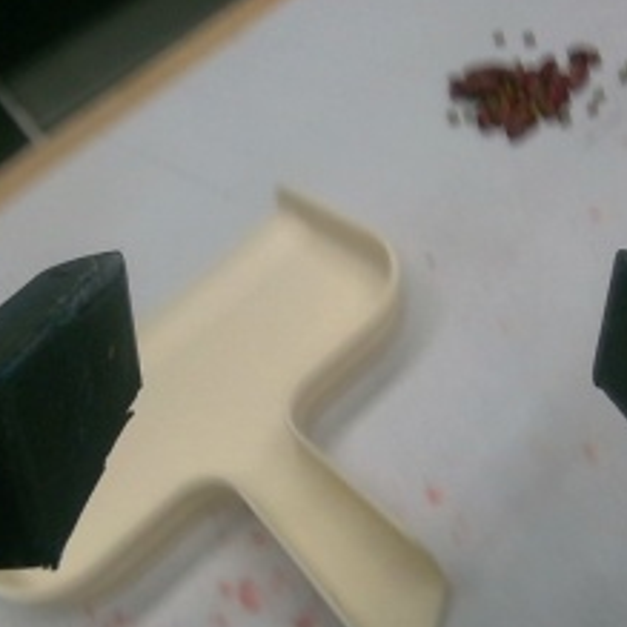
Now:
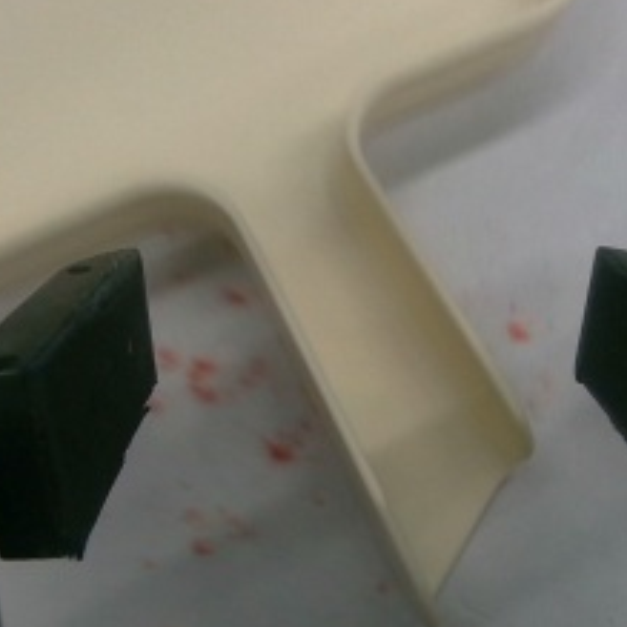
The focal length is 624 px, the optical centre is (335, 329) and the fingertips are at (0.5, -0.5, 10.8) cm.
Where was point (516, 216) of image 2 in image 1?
[413, 427]
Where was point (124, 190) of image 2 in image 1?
[177, 489]
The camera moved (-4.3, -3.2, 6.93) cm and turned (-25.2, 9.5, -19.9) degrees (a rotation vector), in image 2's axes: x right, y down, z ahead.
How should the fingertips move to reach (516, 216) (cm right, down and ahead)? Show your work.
In image 1: (413, 427)
Lens distortion: small
Without the rotation = (413, 427) rotated by (25.2, -9.5, 19.9) degrees = (320, 155)
Shift in x = 320 - 516 = -196 px
Pixels from centre = 320 - 335 = -15 px
Depth = (focal length * move right - pixels from centre * move ahead) / shift = (624 * (-4.3) - (-15) * 6.93) / (-196) = (-2683.2 - (-103.95)) / (-196) = -2579.25 / (-196) = 13.2 cm
Right of the camera = (x - centre x) * depth / focal length = (516 - 335) * 13.2 / 624 = 3.8 cm
Down from the camera = (y - centre y) * depth / focal length = (216 - 329) * 13.2 / 624 = -2.4 cm
From the fingertips = (right, down, depth) - fingertips = (3.8, -2.4, 13.2) - (0.5, -0.5, 10.8) = (3.3, -1.9, 2.4) cm
Between the fingers? no
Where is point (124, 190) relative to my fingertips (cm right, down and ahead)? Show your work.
In image 1: (177, 489)
Lens distortion: small
Without the rotation = (177, 489) rotated by (25.2, -9.5, 19.9) degrees = (61, 128)
Shift in x = 61 - 124 = -63 px
Pixels from centre = 61 - 335 = -274 px
Depth = (focal length * move right - pixels from centre * move ahead) / shift = (624 * (-4.3) - (-274) * 6.93) / (-63) = (-2683.2 - (-1898.82)) / (-63) = -784.38 / (-63) = 12.5 cm
Right of the camera = (x - centre x) * depth / focal length = (124 - 335) * 12.5 / 624 = -4.2 cm
Down from the camera = (y - centre y) * depth / focal length = (190 - 329) * 12.5 / 624 = -2.8 cm
From the fingertips = (right, down, depth) - fingertips = (-4.2, -2.8, 12.5) - (0.5, -0.5, 10.8) = (-4.7, -2.3, 1.7) cm
Between the fingers? no
